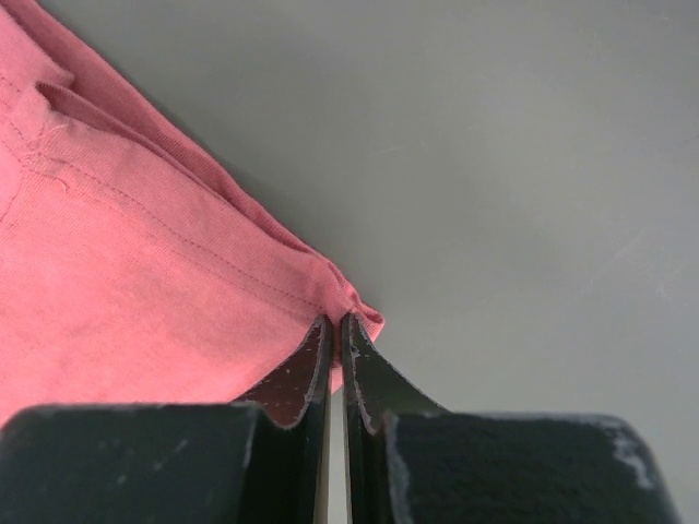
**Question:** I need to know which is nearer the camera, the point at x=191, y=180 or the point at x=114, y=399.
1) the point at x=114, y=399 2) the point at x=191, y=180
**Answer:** 2) the point at x=191, y=180

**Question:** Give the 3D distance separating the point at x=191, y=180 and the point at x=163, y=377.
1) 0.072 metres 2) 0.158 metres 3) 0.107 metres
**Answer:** 1) 0.072 metres

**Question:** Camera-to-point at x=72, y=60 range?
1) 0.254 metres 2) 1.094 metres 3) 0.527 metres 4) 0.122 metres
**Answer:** 4) 0.122 metres

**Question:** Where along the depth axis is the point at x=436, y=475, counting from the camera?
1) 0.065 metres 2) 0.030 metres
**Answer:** 2) 0.030 metres

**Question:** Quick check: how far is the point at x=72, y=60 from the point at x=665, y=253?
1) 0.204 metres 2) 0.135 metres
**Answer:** 1) 0.204 metres

